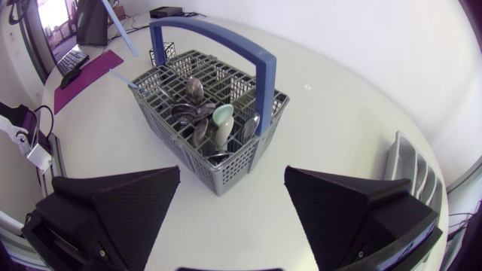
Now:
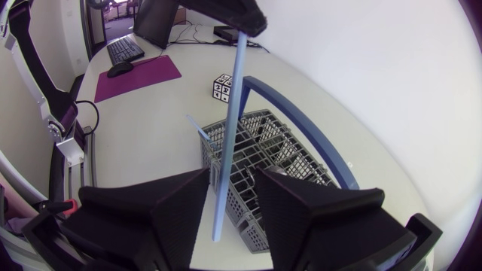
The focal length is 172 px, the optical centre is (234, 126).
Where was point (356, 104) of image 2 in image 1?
[302, 35]
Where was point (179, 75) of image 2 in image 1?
[122, 61]
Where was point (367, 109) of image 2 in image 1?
[315, 37]
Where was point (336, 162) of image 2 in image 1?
[233, 38]
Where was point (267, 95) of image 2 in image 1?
[167, 21]
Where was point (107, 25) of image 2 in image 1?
[55, 51]
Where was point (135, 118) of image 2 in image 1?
[89, 110]
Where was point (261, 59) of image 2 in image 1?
hidden
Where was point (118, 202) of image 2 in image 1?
on the gripper
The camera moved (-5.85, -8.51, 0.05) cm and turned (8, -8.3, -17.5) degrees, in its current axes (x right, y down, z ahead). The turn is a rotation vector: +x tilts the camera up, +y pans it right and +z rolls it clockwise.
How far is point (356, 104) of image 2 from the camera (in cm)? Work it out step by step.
In image 1: (302, 35)
Lens distortion: too large to triangulate
Estimated depth ≈ 58.3 cm
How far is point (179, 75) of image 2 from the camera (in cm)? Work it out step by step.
In image 1: (122, 61)
Lens distortion: too large to triangulate
Estimated depth ≈ 61.0 cm
